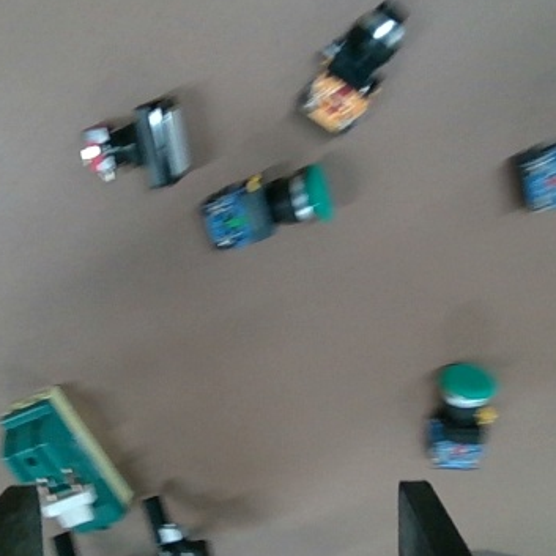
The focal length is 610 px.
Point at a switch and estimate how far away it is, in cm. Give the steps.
Position in the image: (60, 449)
Edges: (17, 403), (105, 529)
Apparent span = sqrt((105 - 17)**2 + (529 - 403)**2) = 154 px
True span ~ 12.3 cm
Distance = focal length * true span / apparent span = 610 * 12.3 / 154 = 48.7 cm
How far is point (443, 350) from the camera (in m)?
0.45
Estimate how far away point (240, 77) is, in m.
0.38
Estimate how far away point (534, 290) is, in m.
0.43
